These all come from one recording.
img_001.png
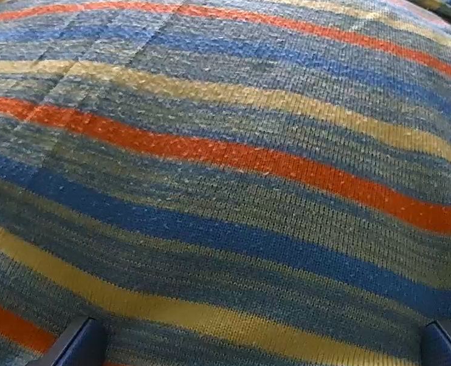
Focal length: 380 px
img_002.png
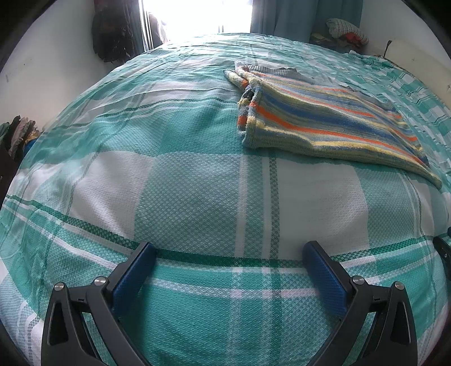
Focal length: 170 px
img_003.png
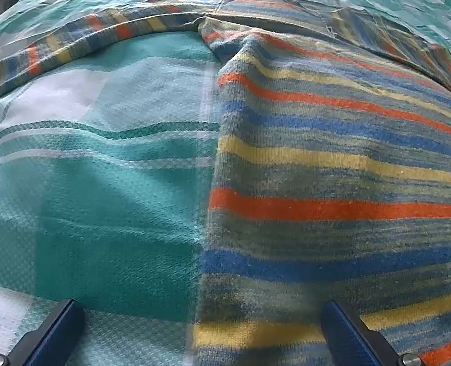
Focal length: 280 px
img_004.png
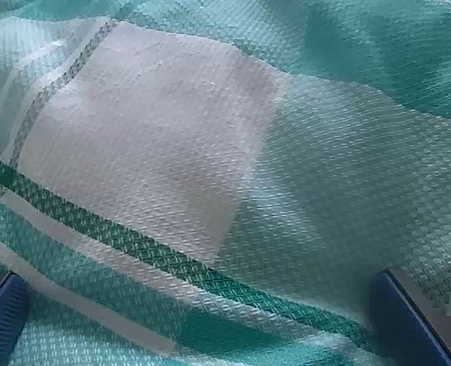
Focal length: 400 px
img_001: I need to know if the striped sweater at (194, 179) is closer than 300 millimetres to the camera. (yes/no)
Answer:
Yes.
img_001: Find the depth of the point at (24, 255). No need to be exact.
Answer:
108 millimetres.
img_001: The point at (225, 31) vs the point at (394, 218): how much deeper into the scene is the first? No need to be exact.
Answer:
53 millimetres.
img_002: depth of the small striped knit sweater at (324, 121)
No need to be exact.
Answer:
155 millimetres.
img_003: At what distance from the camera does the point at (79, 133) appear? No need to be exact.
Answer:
142 millimetres.
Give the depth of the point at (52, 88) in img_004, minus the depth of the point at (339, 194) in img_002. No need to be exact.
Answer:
21 millimetres.
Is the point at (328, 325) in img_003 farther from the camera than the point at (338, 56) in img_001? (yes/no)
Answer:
No.
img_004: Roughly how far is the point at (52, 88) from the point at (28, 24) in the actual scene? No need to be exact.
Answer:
56 millimetres.
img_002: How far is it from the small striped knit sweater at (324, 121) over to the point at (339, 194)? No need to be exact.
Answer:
94 millimetres.
